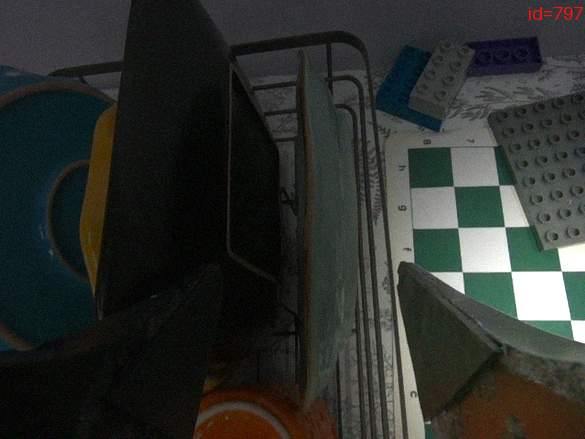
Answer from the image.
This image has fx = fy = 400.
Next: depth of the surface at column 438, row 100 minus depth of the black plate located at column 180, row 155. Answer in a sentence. The surface at column 438, row 100 is 6.1in farther back.
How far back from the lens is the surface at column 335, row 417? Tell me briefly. 11.5in, roughly.
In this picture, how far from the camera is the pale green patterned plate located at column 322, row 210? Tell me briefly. 5.9in from the camera.
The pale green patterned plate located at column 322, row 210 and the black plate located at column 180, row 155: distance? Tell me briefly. Estimated: 2.5in.
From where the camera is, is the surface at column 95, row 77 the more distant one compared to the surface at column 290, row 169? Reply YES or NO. YES
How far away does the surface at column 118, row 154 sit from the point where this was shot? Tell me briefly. Somewhere near 5.5in.
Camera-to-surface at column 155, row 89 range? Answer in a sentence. It's roughly 6.2in from the lens.
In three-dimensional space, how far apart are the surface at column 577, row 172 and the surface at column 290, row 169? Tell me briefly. About 9.4in.
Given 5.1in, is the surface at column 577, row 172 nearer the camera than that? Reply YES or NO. NO
